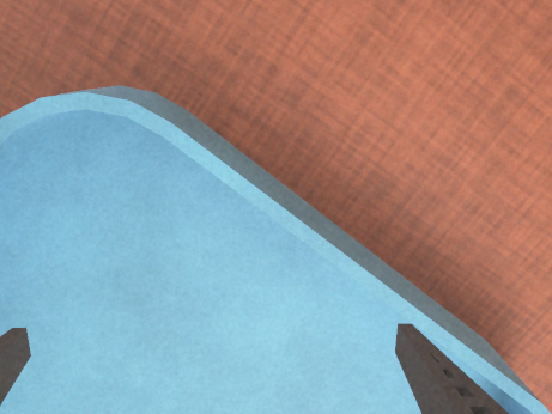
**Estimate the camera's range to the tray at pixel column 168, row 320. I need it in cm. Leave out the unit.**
23.3

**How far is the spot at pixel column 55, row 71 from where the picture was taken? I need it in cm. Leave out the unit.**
20.0

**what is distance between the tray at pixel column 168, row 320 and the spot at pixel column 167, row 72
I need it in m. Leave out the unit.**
0.115

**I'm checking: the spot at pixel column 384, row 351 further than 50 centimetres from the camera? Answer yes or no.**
No

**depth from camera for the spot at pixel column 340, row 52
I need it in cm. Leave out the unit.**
20.7

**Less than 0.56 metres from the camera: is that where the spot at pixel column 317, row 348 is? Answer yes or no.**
Yes

